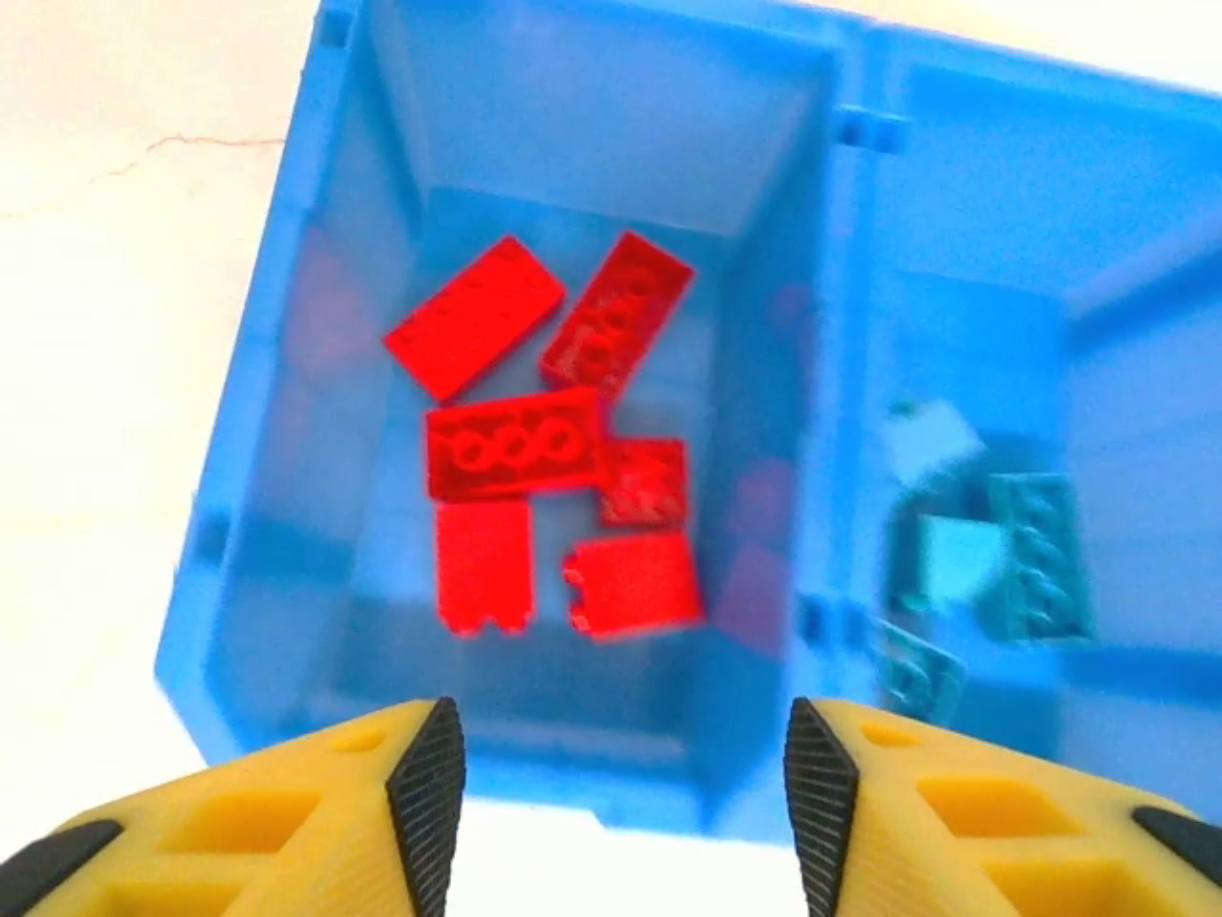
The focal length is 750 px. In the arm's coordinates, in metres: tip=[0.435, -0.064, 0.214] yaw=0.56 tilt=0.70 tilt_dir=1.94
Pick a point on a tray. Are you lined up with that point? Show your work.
Tray: pixel (249, 556)
Spot straight below the gripper: (544, 673)
Error right in the image: about -0.076 m
Error up in the image: about 0.033 m
Image right, in the arm's axes = (cos(yaw), sin(yaw)) = (cos(0.56), sin(0.56)) = (0.847, 0.531)
Image up, in the arm's axes = (-sin(yaw), cos(yaw)) = (-0.531, 0.847)
Move = error right * image right + error up * image up = -0.076 * (0.847, 0.531) + 0.033 * (-0.531, 0.847) = (-0.082, -0.012) m
Target = tip + move = (0.435, -0.064) + (-0.082, -0.012) = (0.353, -0.076) m
Distance to move = sqrt((-0.082)^2 + (-0.012)^2) = 0.083 m
Lined up (within 0.02 m)? 0.083 >= 0.02, so no
